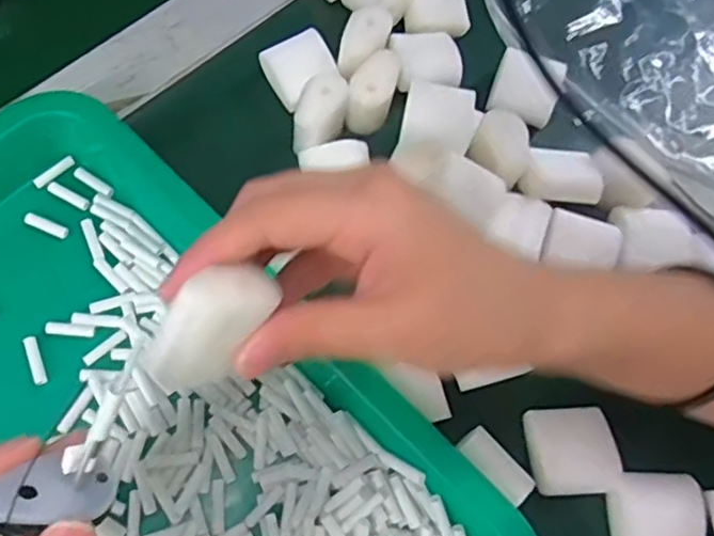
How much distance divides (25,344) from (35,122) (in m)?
0.11

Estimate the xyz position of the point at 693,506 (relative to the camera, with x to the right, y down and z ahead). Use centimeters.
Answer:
(14.4, 10.3, 31.5)

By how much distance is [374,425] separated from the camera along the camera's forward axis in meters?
0.30

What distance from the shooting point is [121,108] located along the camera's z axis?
36.0 cm

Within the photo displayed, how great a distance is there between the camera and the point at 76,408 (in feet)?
0.99

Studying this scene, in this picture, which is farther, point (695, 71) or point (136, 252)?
point (695, 71)

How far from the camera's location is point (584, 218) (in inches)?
13.78

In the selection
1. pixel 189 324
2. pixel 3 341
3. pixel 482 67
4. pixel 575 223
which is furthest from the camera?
pixel 482 67

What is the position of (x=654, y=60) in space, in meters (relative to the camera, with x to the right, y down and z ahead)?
(0.171, -0.121, 0.405)

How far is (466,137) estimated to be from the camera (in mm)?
337

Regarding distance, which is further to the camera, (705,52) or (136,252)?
(705,52)

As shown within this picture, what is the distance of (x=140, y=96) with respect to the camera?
0.36 meters

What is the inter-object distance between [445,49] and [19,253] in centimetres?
24.9

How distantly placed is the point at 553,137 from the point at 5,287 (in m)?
0.30

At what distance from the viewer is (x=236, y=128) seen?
0.38 metres

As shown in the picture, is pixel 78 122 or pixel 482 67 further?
pixel 482 67

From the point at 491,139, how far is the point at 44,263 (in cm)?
23.1

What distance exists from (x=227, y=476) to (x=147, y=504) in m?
0.04

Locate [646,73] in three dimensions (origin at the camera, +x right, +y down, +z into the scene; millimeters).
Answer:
(165, -113, 402)

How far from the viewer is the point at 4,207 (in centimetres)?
32.9

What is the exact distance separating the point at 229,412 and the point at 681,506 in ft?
0.66

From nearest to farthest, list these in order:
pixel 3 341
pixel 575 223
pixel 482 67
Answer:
1. pixel 3 341
2. pixel 575 223
3. pixel 482 67

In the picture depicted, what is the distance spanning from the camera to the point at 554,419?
0.32 meters
